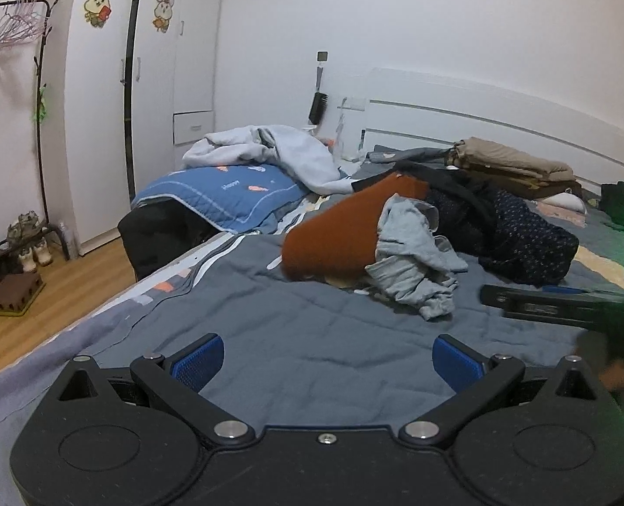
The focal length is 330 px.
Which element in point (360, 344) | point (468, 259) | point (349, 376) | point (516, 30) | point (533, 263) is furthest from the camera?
point (516, 30)

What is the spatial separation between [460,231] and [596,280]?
395 mm

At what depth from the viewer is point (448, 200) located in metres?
0.636

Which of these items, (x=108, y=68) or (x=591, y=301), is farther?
(x=108, y=68)

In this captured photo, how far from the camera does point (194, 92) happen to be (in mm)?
1858

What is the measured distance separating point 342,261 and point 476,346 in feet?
0.760

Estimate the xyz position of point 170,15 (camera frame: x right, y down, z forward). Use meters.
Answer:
(-0.856, -1.398, 1.409)

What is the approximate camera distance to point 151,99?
60.78 inches

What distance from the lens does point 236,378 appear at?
31.5cm

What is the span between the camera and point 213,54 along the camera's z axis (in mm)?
1878

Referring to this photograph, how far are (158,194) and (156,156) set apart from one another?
115.8 cm

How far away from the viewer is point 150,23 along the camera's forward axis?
4.291 feet

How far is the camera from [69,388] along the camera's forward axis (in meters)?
0.070

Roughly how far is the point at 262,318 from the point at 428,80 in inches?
62.37

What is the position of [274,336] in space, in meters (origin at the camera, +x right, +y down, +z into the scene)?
(-0.046, 0.100, 0.382)

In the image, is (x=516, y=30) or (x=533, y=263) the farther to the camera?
(x=516, y=30)

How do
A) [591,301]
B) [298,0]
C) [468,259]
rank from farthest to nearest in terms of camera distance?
[298,0], [468,259], [591,301]

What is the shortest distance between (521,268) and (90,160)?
1.795 meters

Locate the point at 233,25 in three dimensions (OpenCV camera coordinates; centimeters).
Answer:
(-55.3, -154.6, 178.2)

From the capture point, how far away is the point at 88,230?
4.711 ft

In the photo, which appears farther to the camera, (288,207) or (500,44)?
(500,44)

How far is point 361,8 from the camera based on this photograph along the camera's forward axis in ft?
4.807

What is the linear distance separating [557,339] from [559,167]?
1.193 m
